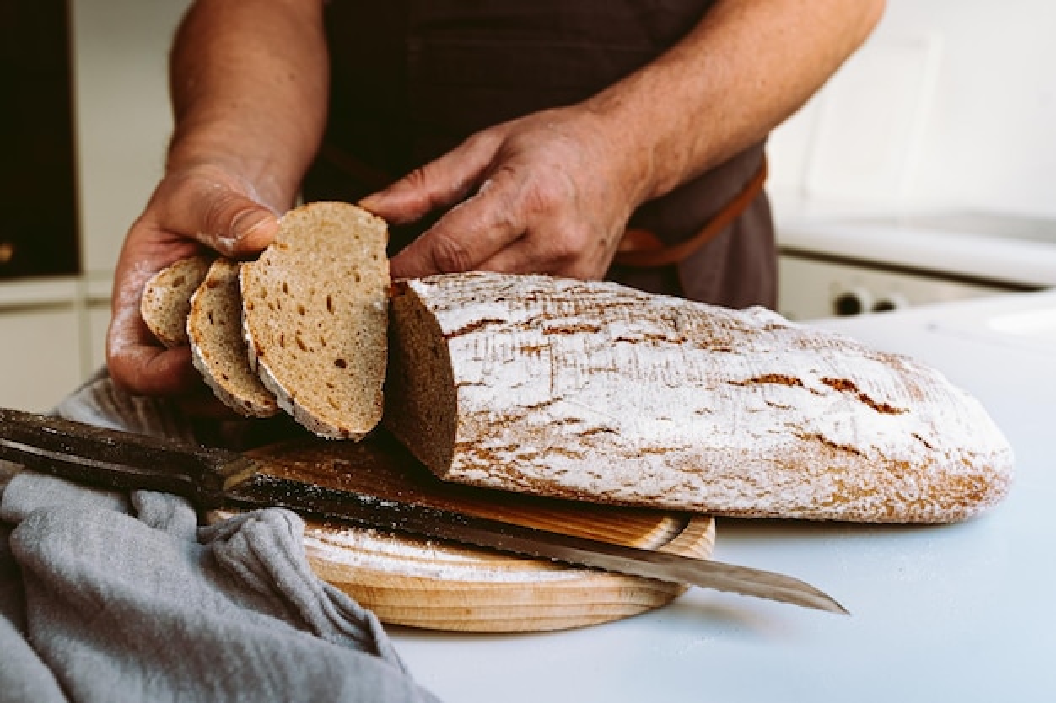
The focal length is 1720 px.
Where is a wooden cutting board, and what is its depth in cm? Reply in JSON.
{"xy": [474, 570], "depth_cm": 76.8}
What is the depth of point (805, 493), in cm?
84.3
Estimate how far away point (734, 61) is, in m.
1.106
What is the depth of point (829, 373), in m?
0.865
